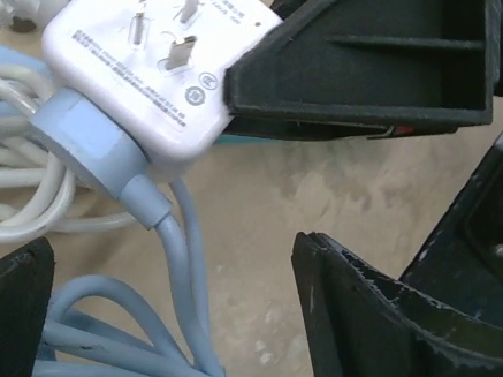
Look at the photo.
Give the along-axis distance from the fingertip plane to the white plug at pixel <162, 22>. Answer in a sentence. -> Ignoring sideways offset, the white plug at pixel <162, 22> is ahead of the fingertips along the gripper's axis by 4.2 cm.
